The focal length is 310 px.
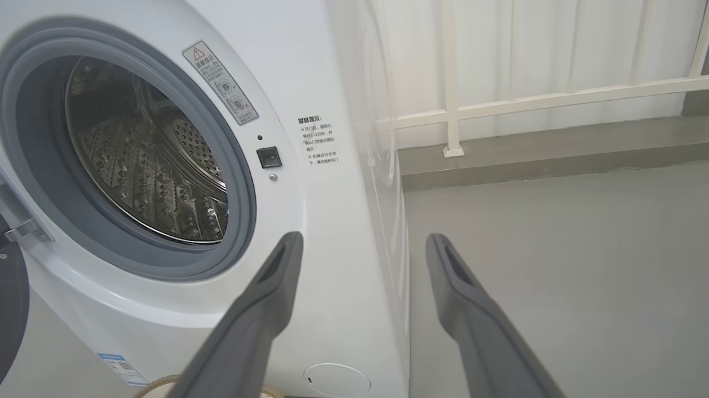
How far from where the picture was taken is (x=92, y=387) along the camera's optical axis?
646mm

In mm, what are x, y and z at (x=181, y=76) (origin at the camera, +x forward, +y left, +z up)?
(278, 159, 113)

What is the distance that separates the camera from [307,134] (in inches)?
10.67

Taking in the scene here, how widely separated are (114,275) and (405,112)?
88.2cm

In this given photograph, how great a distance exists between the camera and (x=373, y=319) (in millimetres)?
388

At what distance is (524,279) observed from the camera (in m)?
0.68

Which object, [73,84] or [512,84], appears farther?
[512,84]

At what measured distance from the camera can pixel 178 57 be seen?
269 mm

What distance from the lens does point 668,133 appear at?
3.025 ft

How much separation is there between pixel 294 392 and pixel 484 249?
0.54 meters

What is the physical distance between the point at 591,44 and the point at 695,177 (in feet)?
1.58

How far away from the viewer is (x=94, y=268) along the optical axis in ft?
1.46

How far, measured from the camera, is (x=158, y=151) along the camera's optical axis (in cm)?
65.3

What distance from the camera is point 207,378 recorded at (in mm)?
56

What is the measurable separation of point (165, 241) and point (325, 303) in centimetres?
28.1

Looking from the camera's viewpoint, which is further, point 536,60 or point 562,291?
point 536,60

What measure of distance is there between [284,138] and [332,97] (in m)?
0.07

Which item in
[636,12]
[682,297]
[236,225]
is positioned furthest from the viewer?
[636,12]

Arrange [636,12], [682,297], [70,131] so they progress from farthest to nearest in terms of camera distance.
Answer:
[636,12] > [682,297] > [70,131]

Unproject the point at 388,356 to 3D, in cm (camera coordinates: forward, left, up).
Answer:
(42.4, -4.6, -21.4)

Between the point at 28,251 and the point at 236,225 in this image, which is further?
the point at 28,251

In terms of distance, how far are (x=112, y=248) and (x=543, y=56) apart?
1.13 m

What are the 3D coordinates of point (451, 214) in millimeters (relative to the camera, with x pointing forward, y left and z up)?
(944, -294, -48)
